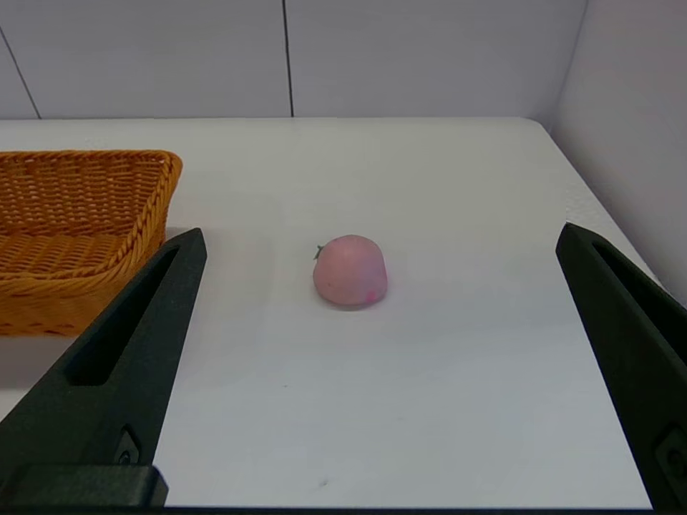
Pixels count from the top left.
Q: What's the camera depth reading for pixel (549, 26)?
A: 609 millimeters.
Q: camera to pixel (364, 215) distance pls
A: 471 millimeters.
Q: For this image, determine the depth of pixel (62, 377).
A: 76 millimeters.
Q: camera to pixel (250, 106) distance pls
A: 674 millimeters.
Q: Is pixel (684, 74) farther from the camera than pixel (585, 93), or is it the other way around?
A: Pixel (585, 93).
